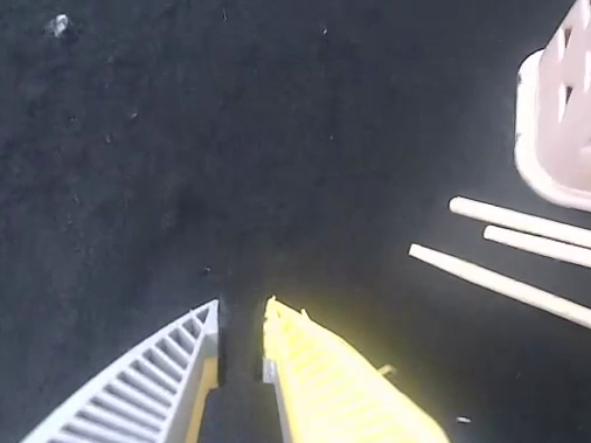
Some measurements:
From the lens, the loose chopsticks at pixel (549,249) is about 0.190 m away.
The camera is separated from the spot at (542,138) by 0.193 m.
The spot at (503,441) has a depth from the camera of 0.164 m.
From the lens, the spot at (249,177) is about 0.195 m away.
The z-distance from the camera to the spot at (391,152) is 0.203 m.
